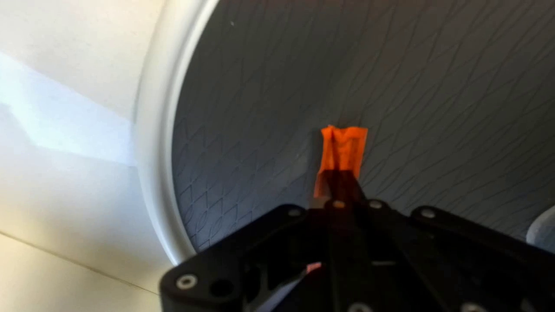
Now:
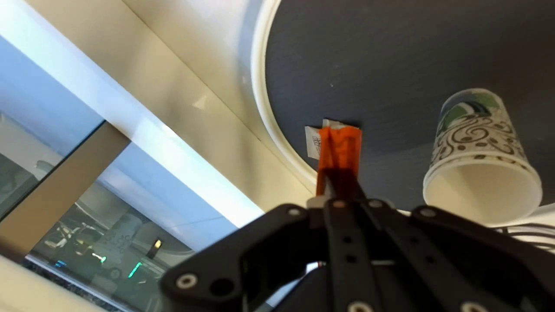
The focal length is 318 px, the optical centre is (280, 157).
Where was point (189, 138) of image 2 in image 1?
out of view
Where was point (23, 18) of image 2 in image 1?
out of view
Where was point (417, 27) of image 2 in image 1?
[432, 125]
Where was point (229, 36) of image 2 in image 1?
[131, 219]
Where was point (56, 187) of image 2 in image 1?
out of view
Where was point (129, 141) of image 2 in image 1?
out of view
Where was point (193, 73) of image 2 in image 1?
[113, 274]
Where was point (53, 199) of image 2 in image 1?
out of view
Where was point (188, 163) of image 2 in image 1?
out of view
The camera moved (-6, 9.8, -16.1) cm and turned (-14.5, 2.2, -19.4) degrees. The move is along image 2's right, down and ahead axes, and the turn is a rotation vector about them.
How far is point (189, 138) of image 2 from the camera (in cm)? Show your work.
Match in image 1: out of view, so can't triangulate
Depth ≈ 45.2 cm
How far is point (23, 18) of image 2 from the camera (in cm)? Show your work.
Match in image 1: out of view, so can't triangulate
Depth ≈ 36.7 cm
